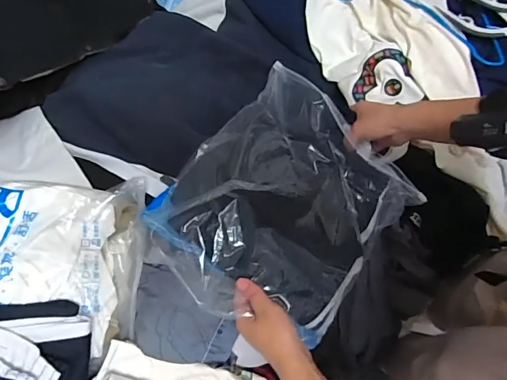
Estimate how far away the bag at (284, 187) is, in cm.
58.7
